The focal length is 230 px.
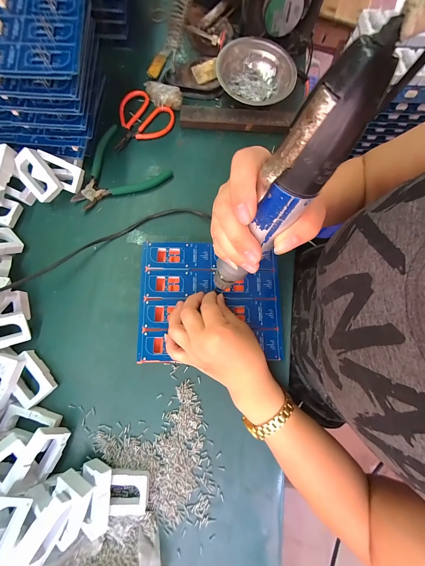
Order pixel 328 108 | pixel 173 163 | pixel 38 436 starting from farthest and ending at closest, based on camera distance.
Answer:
pixel 173 163
pixel 38 436
pixel 328 108

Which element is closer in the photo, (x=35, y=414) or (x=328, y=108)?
(x=328, y=108)

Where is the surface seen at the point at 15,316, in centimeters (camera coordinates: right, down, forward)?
(-24.2, 4.1, 28.1)

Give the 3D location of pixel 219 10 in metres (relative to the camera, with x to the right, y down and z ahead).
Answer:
(0.014, -0.507, 0.424)

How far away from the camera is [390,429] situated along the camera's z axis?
160 millimetres

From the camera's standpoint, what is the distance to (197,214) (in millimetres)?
355

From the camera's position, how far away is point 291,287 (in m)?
0.337

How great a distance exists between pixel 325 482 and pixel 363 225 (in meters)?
0.270

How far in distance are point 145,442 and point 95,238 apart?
284 millimetres

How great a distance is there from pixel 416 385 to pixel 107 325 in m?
0.324

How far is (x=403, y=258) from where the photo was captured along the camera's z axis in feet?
0.555

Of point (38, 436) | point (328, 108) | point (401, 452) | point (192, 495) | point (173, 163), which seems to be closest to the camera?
point (328, 108)

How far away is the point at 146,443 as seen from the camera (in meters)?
0.288

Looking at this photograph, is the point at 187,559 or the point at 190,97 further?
the point at 190,97

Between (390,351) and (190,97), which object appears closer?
(390,351)

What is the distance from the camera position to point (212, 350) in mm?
238

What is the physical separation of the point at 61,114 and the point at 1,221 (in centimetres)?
16.8

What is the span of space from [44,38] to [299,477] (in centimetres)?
57.9

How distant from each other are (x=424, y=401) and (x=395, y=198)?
0.511 feet

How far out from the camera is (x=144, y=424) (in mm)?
292

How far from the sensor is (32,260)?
32.1 cm

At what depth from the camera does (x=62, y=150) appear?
336 millimetres

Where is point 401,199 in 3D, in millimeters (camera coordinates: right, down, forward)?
(153, -68, 185)
